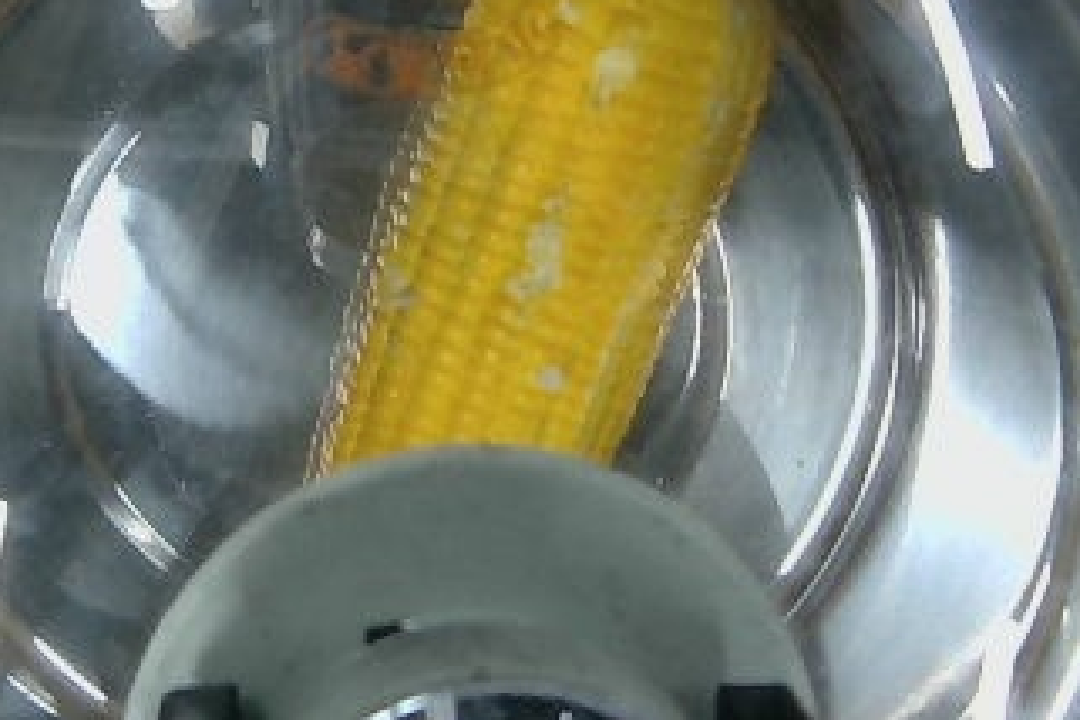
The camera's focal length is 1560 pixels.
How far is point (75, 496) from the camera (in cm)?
29.0
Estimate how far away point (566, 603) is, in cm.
15.4
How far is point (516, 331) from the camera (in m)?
0.246
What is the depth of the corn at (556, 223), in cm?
25.2
